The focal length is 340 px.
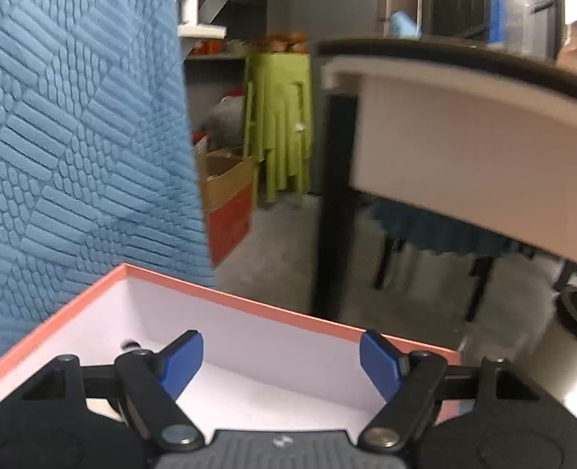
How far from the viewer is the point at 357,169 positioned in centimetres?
38.7

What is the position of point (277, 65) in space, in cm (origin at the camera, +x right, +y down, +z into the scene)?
(-4.2, -72.7, 135.2)

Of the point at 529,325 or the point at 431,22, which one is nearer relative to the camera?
the point at 529,325

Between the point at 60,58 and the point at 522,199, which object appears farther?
the point at 522,199

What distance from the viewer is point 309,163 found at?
172.0 centimetres

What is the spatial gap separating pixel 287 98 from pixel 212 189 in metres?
0.622

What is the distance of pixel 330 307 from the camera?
499mm

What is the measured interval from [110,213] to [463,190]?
13.76 inches

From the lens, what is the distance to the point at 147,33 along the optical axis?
277 millimetres

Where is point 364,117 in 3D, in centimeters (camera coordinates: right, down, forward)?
(8.2, -12.8, 35.1)

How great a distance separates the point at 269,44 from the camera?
1.371 meters

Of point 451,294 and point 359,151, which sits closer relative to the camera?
point 359,151

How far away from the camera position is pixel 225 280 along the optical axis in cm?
122.3

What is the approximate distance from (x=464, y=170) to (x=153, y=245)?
1.087 ft

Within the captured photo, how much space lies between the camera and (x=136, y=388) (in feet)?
0.219

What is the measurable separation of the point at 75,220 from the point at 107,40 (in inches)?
6.77

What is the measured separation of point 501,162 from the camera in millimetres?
275

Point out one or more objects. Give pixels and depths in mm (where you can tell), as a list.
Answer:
- toy [131,343]
- dark-topped counter [495,110]
- green draped stool [282,115]: 1472 mm
